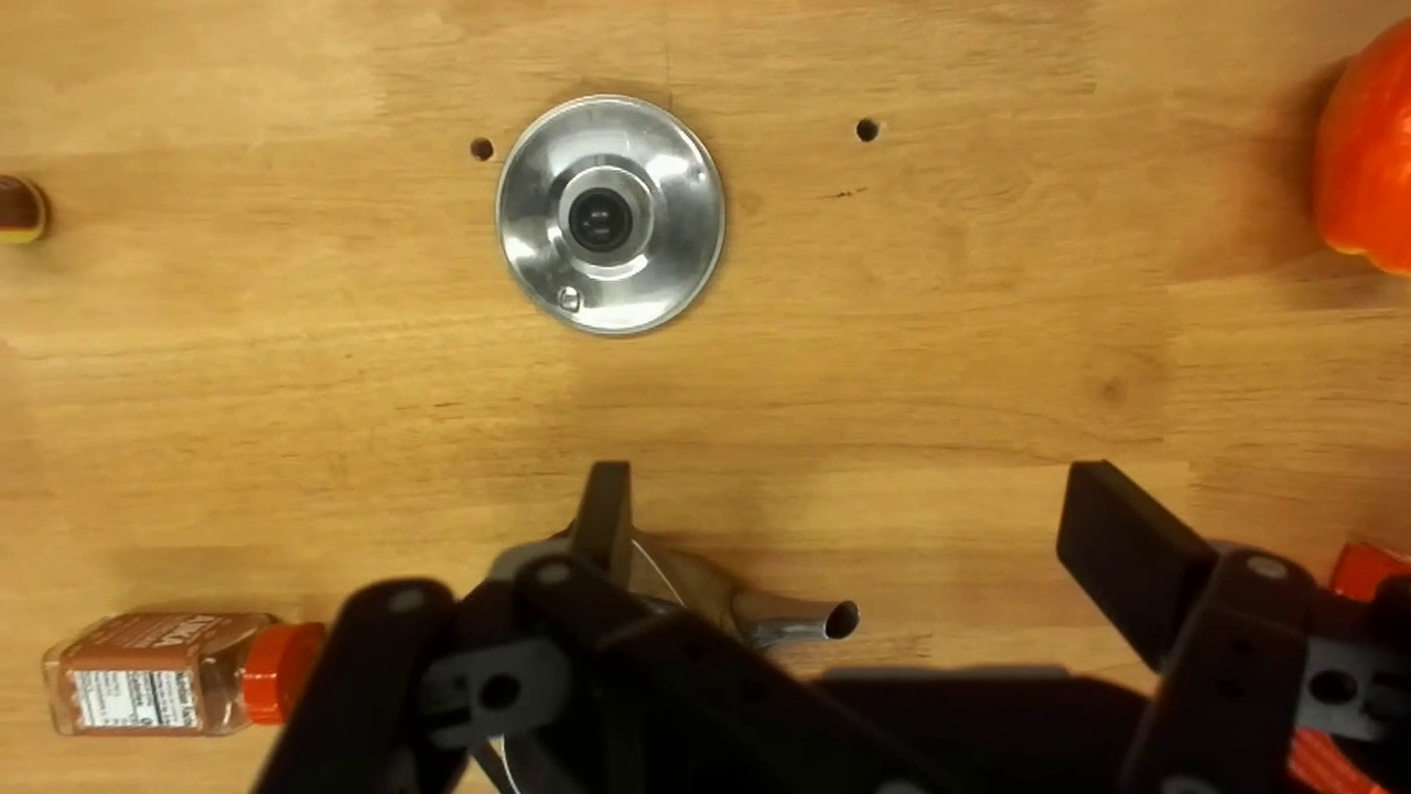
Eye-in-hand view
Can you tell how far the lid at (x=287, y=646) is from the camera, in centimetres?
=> 35.8 centimetres
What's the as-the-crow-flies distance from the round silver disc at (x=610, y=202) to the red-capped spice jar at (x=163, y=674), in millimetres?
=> 278 millimetres
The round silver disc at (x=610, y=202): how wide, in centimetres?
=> 9.3 centimetres
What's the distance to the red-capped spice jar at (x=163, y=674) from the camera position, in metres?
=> 0.347 metres
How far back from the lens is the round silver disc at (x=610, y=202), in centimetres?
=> 31.1 centimetres
